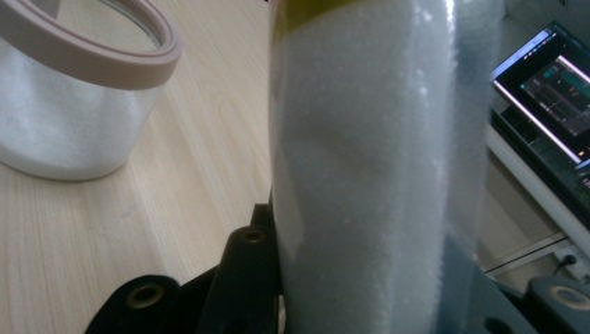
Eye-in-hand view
Could you estimate how far point column 380, row 14 is from the camera?
~5.1 centimetres
Range to point column 39, row 199?
~15.9 centimetres
From the camera's point of view, is point column 16, row 93 or point column 150, row 185 farther away?
point column 150, row 185
Estimate how far from the lens point column 174, row 205 is.
~20.5 centimetres
